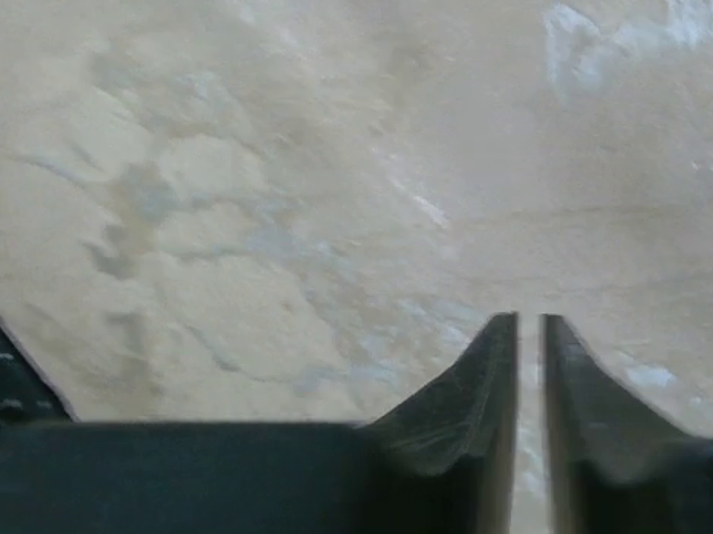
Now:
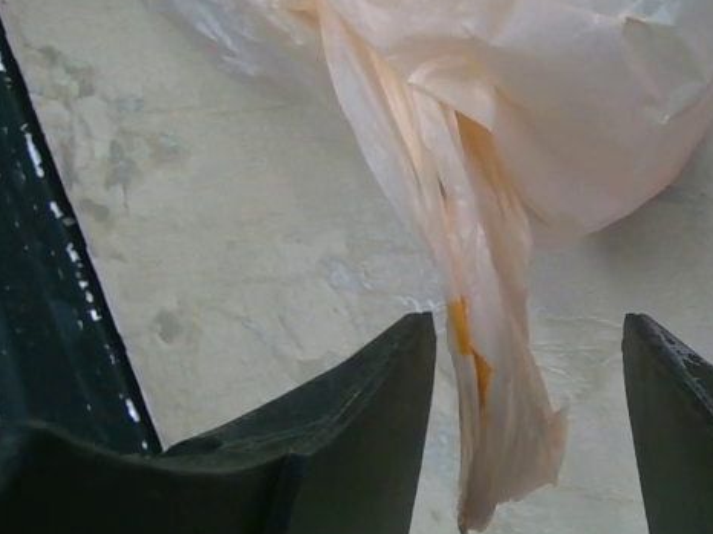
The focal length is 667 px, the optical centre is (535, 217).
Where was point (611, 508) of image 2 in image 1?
[457, 237]
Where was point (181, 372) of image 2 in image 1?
out of view
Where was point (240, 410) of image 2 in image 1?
[64, 258]
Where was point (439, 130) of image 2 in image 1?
out of view
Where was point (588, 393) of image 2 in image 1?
[394, 117]
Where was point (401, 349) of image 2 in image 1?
on the gripper
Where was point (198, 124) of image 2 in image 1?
out of view
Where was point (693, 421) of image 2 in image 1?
on the gripper
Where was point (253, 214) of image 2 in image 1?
[5, 40]
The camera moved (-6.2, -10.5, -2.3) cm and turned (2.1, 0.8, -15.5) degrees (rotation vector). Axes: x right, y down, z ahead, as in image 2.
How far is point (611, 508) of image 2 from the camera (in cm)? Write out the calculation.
In image 1: (457, 237)
Lens distortion: small
With the camera's turn undone = (457, 237) rotated by (-2.1, -0.8, 15.5) degrees = (442, 238)
Parallax in y = 238 − 508 = -270 px
Pixels from centre = 238 − 217 = 21 px
Depth = (focal length × move down − pixels from centre × move ahead) / parallax = (667 × (-10.5) − 21 × (-2.3)) / (-270) = (-7003.5 − (-48.3)) / (-270) = -6955.2 / (-270) = 25.8 cm
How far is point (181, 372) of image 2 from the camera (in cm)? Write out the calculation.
In image 1: out of view, so can't triangulate
Depth ≈ 27.6 cm
